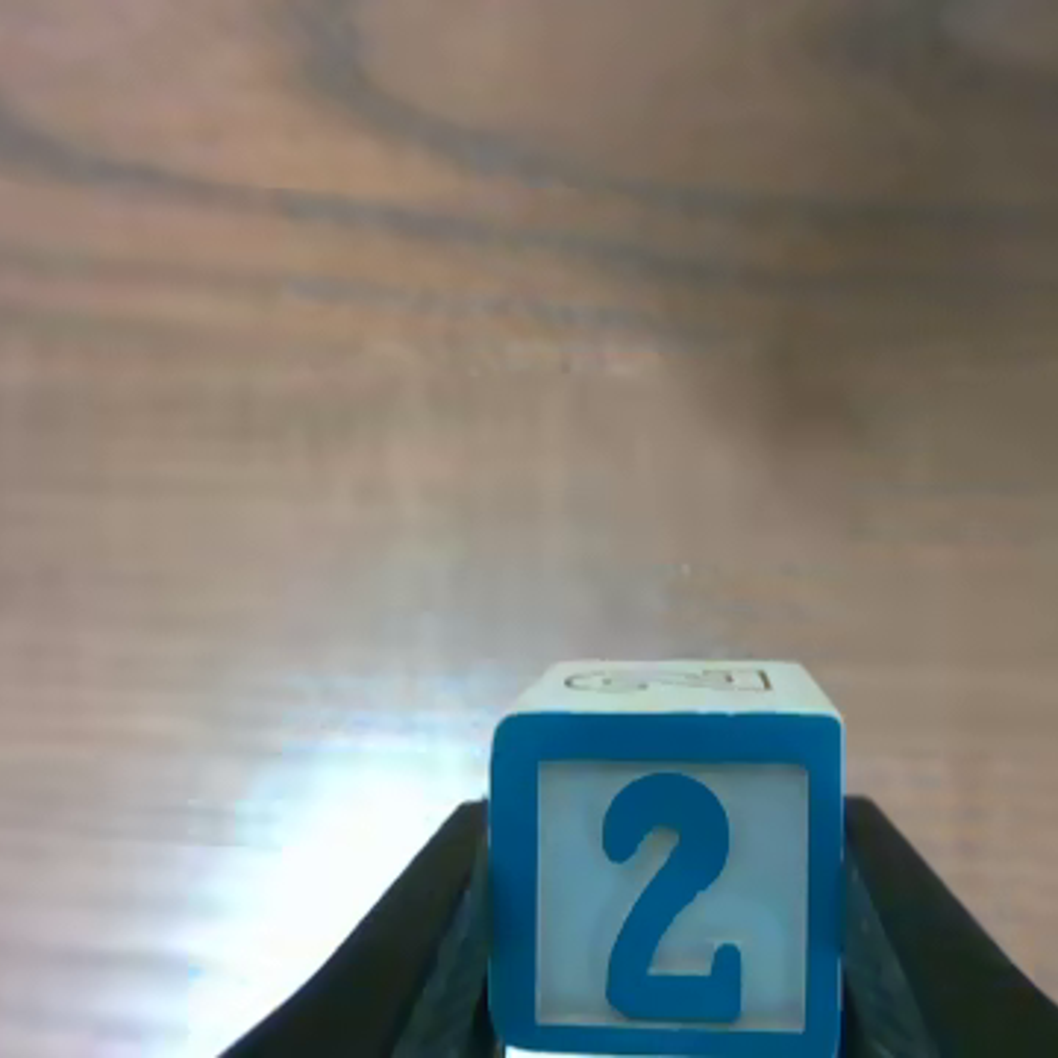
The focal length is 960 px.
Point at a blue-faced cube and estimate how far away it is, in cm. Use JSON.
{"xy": [668, 759], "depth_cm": 8.1}
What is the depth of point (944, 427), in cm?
17.5
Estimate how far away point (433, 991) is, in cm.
6.8
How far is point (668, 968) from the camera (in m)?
0.080
